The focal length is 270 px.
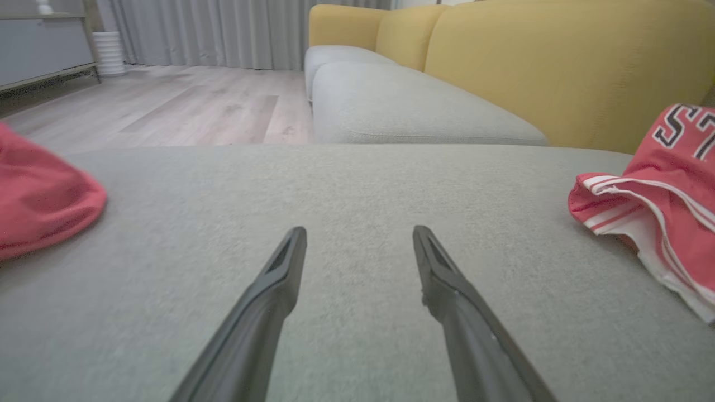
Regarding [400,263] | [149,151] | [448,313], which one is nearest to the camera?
[448,313]

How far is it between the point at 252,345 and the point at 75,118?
7.183 ft

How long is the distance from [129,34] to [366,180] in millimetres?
4045

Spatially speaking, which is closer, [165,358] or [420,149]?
[165,358]

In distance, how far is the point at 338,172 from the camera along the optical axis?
1.011ft

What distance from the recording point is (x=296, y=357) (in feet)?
0.47

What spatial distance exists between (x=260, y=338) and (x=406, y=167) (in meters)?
0.29

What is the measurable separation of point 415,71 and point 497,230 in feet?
4.12

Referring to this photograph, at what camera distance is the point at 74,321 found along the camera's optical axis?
14.6 cm

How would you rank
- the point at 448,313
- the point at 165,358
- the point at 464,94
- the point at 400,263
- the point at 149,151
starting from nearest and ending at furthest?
the point at 448,313
the point at 165,358
the point at 400,263
the point at 149,151
the point at 464,94

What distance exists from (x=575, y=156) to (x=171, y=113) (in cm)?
200.0

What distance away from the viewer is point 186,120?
5.099ft

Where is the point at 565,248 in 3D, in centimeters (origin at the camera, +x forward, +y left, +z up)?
(22.4, -17.3, -2.9)

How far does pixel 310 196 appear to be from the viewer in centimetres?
26.2

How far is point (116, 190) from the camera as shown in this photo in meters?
0.26

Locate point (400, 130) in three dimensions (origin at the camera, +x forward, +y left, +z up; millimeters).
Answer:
(605, -94, 185)

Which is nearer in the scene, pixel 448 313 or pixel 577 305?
pixel 448 313

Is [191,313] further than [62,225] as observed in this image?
No

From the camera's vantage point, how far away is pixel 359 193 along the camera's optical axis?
0.887 ft

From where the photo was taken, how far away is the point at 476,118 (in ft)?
2.24

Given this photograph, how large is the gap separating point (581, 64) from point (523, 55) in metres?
0.22

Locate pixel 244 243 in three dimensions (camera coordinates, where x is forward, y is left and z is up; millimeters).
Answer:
(204, 84, -22)

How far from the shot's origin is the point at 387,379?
0.455ft
